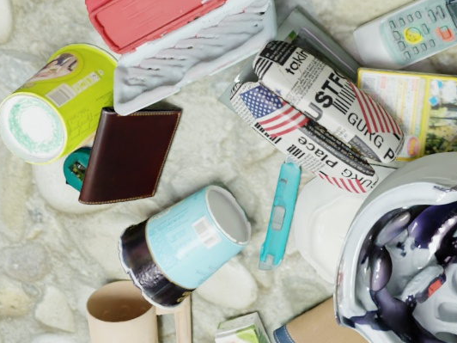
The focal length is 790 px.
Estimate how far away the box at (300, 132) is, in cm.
74.4
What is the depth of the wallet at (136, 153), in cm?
87.3
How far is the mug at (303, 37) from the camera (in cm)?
80.1
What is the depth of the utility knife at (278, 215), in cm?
88.9
